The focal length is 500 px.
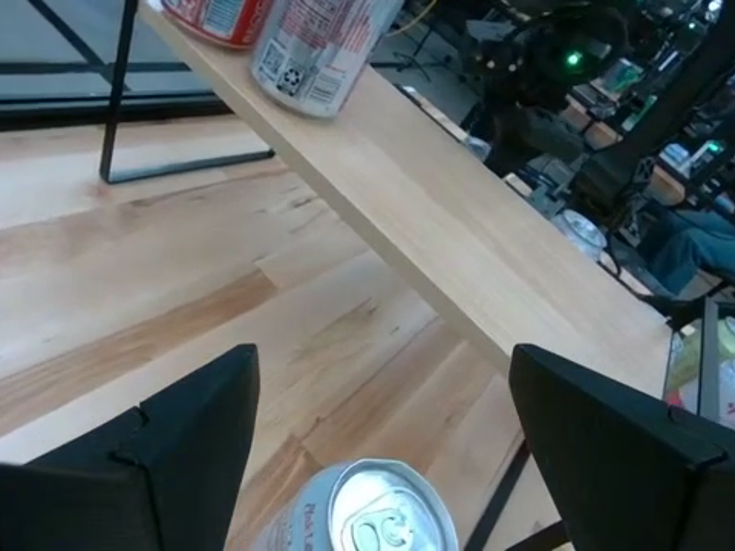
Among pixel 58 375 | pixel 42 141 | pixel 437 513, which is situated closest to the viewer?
pixel 437 513

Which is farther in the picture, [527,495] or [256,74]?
[527,495]

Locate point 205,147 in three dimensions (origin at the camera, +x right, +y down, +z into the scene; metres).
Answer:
(-0.168, -0.132, 0.504)

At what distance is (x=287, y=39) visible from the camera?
0.263m

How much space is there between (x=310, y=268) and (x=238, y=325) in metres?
0.107

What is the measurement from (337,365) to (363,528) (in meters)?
0.224

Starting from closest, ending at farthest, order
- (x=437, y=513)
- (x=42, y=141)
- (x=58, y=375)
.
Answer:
(x=437, y=513) < (x=58, y=375) < (x=42, y=141)

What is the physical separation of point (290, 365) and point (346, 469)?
0.634 ft

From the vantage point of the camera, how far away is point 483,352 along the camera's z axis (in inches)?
10.12

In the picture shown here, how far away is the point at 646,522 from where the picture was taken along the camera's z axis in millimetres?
68

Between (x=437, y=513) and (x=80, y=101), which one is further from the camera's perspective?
(x=80, y=101)

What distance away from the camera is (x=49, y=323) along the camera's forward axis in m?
0.293

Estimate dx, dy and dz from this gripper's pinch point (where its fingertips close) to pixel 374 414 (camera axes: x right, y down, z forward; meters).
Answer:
(0.001, 0.086, 0.269)

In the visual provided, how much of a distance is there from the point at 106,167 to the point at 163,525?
0.392 meters

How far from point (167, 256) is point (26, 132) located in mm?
165

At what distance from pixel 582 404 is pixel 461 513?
12.52 inches

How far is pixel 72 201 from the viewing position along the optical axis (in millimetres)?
368

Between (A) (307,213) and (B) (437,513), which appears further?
(A) (307,213)

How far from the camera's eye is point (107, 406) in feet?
0.915

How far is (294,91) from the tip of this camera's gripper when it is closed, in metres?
0.215

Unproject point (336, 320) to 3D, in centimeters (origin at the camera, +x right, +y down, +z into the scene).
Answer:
(-2.8, 3.9, 42.6)

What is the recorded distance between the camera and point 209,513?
0.076 meters

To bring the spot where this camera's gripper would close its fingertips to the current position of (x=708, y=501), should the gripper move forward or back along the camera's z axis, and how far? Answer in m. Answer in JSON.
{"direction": "back", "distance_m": 0.051}

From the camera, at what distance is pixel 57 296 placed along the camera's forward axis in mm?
309

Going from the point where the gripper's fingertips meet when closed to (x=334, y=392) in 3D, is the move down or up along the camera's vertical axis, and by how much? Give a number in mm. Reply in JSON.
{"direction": "down", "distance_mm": 69}

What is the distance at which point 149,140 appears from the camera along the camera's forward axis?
464mm

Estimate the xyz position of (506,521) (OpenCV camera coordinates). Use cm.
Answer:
(10.3, 18.4, 37.5)
